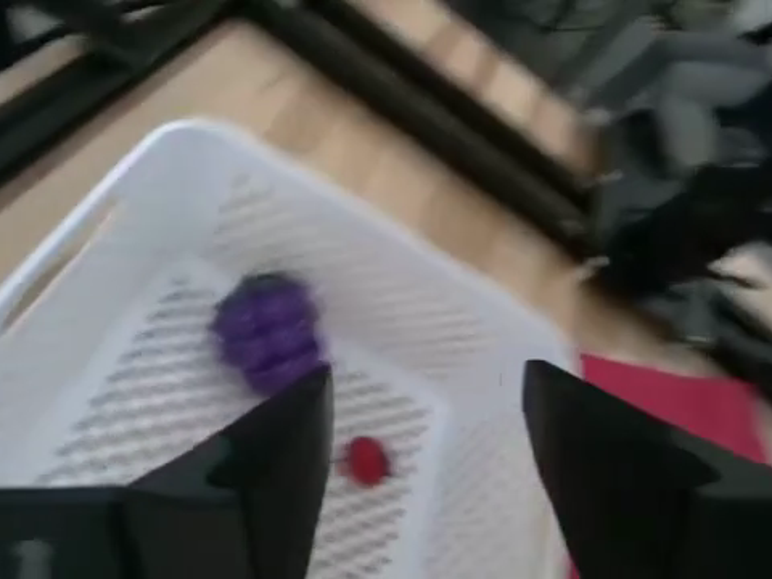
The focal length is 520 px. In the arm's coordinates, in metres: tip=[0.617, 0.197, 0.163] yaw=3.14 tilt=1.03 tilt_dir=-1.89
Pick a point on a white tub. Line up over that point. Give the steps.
White tub: at (156, 362)
Where the gripper would land: (244, 517)
Offset right in the picture ≈ -0.049 m
Offset up in the picture ≈ 0.059 m
Picture right, in the arm's axes = (cos(yaw), sin(yaw)) = (cos(3.14), sin(3.14)) = (-1.000, 0.002)
Picture up, in the arm's axes = (-sin(yaw), cos(yaw)) = (-0.002, -1.000)
Move = offset right × picture right + offset up × picture up = -0.049 × (-1.000, 0.002) + 0.059 × (-0.002, -1.000) = (0.049, -0.059) m
New position = tip + move = (0.617, 0.197) + (0.049, -0.059) = (0.666, 0.138) m
Distance to move = √(0.049² + (-0.059)²) = 0.077 m
Lined up before moving (within 0.02 m)? 0.077 ≥ 0.02, so no
